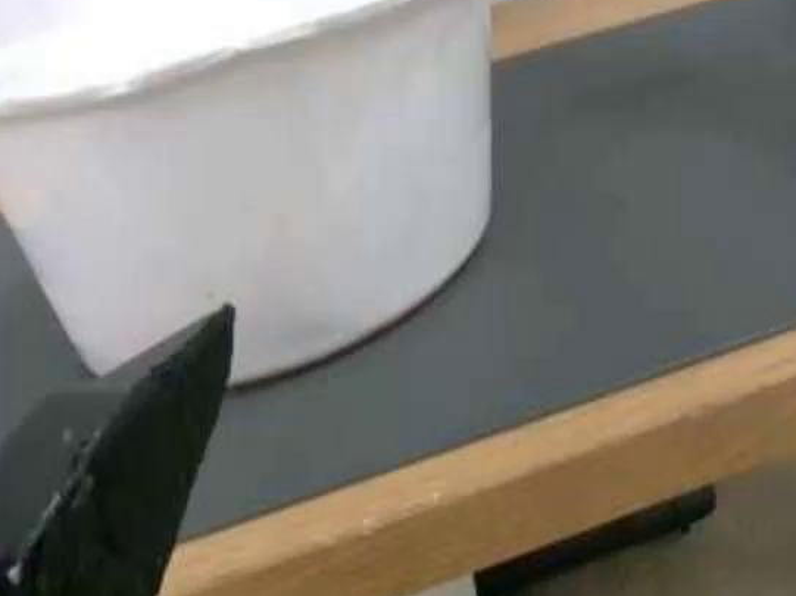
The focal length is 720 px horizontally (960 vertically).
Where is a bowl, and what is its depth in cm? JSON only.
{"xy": [249, 165], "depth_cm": 23.1}
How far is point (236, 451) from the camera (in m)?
0.250
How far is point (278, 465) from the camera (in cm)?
24.2
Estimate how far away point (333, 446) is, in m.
0.244
